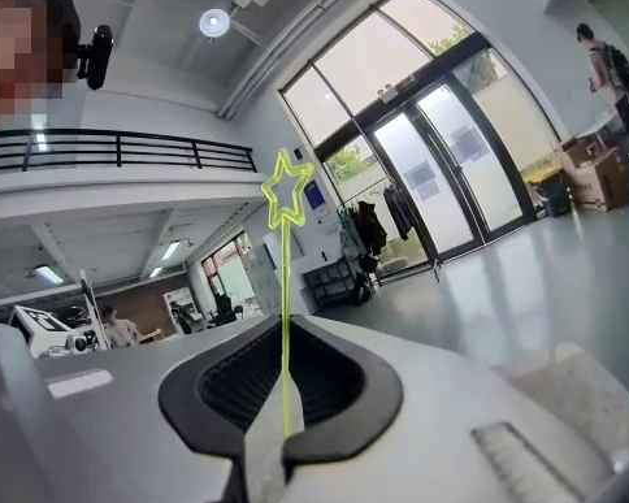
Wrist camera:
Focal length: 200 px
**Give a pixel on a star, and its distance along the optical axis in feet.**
[285, 189], 11 ft

